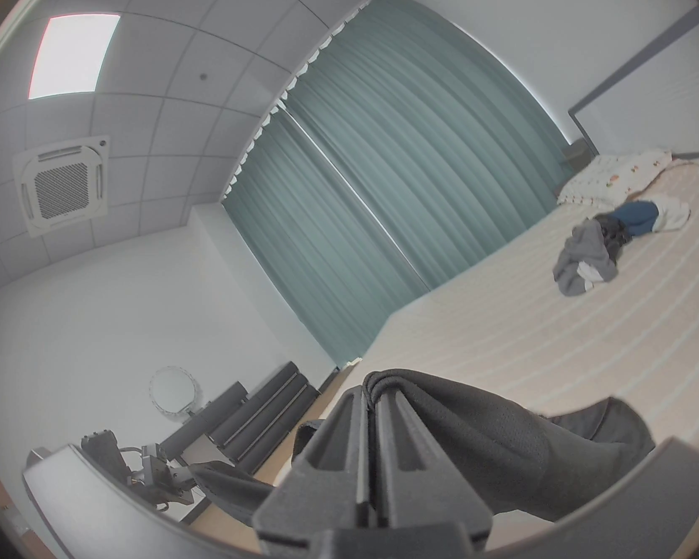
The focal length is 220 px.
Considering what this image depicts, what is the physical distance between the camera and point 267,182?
235.4 cm

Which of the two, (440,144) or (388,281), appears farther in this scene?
(388,281)

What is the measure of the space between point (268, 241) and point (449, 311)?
2317 mm

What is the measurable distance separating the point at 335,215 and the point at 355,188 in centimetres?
34.0

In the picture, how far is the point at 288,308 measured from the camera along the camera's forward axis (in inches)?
110.18

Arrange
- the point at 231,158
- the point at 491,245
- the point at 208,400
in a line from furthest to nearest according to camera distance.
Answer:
the point at 231,158 → the point at 208,400 → the point at 491,245

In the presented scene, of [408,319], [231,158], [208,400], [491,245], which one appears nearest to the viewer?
[408,319]

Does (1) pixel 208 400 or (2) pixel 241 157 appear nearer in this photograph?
(1) pixel 208 400

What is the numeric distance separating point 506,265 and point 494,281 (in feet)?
0.498

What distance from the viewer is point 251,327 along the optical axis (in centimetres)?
257.9

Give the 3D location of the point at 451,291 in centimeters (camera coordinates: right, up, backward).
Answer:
(63.4, -7.9, -125.8)

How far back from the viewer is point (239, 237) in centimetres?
282.1

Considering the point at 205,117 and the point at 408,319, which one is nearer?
the point at 408,319

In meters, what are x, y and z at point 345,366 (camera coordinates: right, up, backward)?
(-0.061, -1.136, -2.748)

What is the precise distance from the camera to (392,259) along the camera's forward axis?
1.973m

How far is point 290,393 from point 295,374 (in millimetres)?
242

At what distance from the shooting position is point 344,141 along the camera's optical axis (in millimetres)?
1794

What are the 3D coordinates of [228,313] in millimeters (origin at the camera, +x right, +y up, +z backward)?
(-1510, -425, -2506)

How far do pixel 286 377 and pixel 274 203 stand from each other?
2002mm

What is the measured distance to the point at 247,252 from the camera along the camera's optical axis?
2797 mm

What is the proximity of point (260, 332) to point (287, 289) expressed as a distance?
635 mm

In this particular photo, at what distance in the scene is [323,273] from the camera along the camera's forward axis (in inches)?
94.07

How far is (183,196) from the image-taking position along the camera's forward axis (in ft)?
7.355
